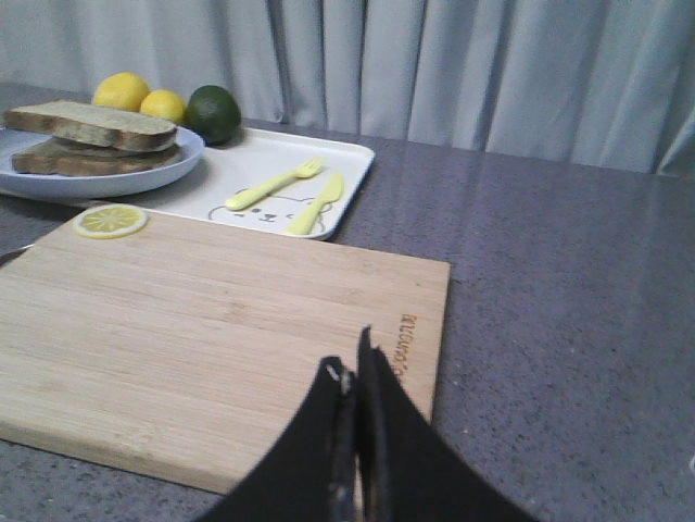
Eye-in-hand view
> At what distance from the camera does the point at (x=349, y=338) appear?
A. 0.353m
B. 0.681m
A
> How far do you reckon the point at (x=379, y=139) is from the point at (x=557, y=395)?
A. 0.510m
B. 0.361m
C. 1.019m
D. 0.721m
A
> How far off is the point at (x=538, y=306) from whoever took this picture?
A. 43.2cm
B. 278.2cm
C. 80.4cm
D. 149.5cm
A
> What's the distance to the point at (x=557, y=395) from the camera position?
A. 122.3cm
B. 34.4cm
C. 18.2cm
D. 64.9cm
B
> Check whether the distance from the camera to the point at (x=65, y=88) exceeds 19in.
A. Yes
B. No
A
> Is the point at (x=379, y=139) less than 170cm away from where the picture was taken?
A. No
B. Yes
B
